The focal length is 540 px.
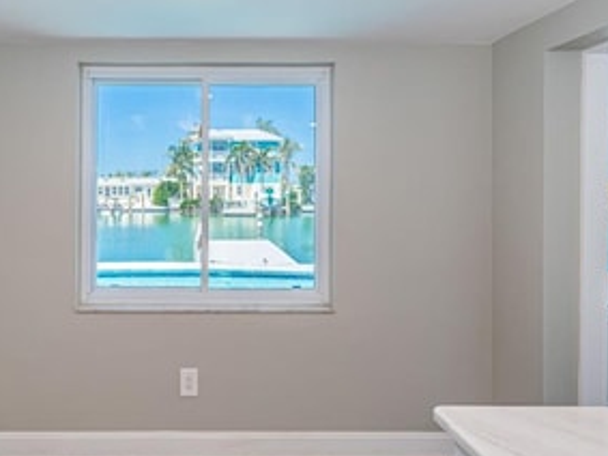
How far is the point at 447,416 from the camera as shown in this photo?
5.06 ft

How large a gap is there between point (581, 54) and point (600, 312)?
1125 mm

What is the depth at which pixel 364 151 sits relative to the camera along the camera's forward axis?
9.93 feet

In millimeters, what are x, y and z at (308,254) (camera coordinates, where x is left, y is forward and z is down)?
(10, 3168, 136)

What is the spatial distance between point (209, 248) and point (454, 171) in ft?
4.59

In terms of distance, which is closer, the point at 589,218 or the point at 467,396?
the point at 589,218

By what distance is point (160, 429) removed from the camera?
2924 millimetres

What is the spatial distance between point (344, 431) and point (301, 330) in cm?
57

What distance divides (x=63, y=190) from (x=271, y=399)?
1.57m

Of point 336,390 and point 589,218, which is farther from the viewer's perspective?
point 336,390

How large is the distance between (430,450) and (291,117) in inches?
75.6

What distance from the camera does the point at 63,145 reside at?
2684 millimetres

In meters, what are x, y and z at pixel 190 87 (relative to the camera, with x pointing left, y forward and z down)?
(0.66, 2.95, -0.80)

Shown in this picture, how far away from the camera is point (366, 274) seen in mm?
3083

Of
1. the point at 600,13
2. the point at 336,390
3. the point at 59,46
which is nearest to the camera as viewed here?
the point at 600,13

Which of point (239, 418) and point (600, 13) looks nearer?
point (600, 13)

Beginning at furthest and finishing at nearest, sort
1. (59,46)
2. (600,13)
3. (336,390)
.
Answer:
(336,390) → (59,46) → (600,13)

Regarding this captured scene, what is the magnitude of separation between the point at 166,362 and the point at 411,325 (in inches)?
52.0

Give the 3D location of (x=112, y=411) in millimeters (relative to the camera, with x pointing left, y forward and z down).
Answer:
(1033, 2864, 962)

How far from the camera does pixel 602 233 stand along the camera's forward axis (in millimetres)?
2652

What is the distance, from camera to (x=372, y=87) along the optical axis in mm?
2999

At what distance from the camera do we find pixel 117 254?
296 cm

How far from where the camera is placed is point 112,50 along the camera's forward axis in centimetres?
268
